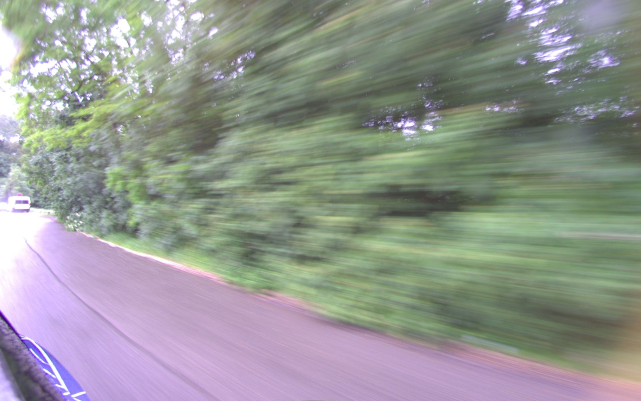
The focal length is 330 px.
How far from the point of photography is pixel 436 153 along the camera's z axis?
3.06 meters

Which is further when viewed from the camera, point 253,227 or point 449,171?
point 253,227

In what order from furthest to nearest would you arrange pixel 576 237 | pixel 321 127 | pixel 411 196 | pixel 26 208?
pixel 26 208, pixel 321 127, pixel 411 196, pixel 576 237

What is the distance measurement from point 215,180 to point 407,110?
3.98 metres

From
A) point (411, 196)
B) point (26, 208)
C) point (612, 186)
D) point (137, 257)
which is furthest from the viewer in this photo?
point (26, 208)

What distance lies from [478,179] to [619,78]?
4.88 ft

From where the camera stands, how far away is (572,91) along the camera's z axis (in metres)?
3.00

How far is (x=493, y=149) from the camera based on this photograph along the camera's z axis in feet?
10.2

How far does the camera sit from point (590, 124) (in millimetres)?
3534

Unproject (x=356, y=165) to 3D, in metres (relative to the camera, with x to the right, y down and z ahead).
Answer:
(0.47, -0.38, 3.84)

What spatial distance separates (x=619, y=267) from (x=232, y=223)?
4.91m

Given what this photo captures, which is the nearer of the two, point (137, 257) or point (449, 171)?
point (449, 171)

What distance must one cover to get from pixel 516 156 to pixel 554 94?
2.03ft

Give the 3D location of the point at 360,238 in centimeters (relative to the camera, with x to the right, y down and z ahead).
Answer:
(54, 46, 402)

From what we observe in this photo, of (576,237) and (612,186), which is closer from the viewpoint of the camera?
(576,237)

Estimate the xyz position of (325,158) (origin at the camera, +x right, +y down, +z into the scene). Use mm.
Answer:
(119, -480, 4020)

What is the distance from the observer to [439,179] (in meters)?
3.10

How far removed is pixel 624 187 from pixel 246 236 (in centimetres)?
479

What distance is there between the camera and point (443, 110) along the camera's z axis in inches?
144

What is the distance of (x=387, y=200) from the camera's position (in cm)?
372

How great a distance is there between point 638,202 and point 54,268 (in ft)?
35.6

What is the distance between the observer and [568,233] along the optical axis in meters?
2.55

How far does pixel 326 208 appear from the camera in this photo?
400 cm
